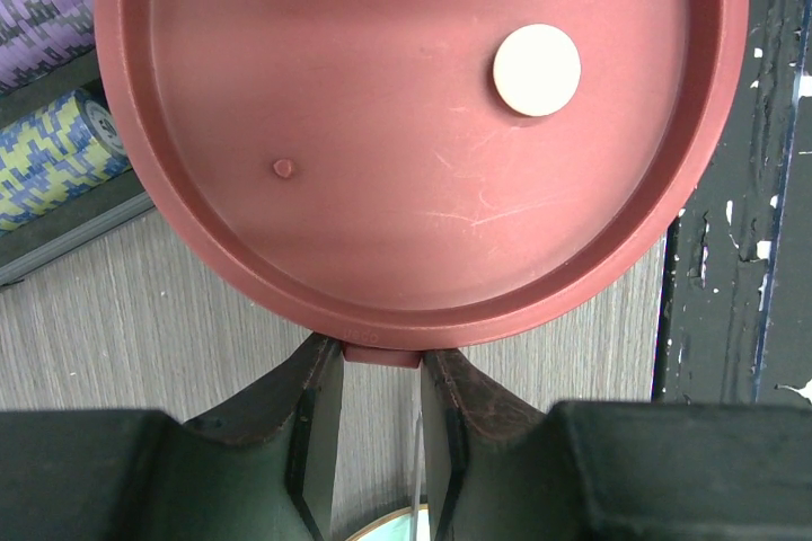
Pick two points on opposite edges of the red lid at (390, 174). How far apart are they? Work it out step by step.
Actual size ~ 13.6 cm
Edge pixels: (139, 174), (700, 174)
Size in pixels = 700 - 139 = 561 px
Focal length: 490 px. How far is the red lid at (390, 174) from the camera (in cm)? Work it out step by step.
Distance from the camera = focal length * actual size / size in pixels = 490 * 13.6 / 561 = 11.9 cm
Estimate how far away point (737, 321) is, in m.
0.304
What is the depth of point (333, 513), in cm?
32.4
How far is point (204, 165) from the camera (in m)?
0.123
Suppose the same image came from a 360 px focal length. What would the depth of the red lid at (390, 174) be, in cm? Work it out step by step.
Distance from the camera = focal length * actual size / size in pixels = 360 * 13.6 / 561 = 8.7 cm
